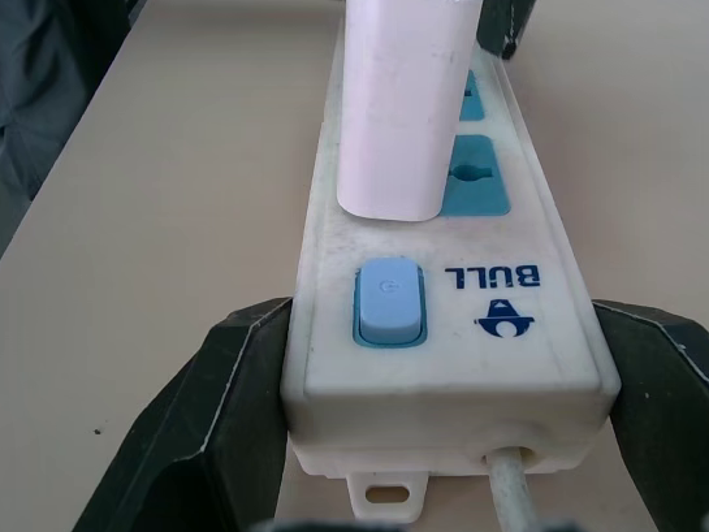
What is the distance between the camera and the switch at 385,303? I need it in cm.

approx. 8.7 centimetres

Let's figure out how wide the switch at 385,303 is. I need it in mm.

approx. 12 millimetres

